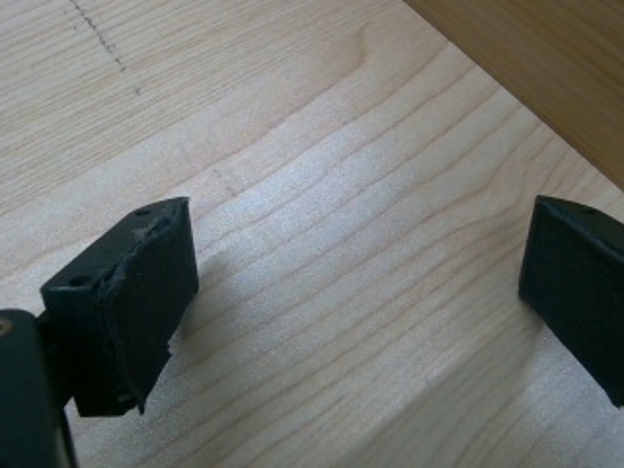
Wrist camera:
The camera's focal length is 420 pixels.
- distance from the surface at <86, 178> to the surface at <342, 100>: 7 cm
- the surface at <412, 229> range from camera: 11 cm
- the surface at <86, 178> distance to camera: 11 cm
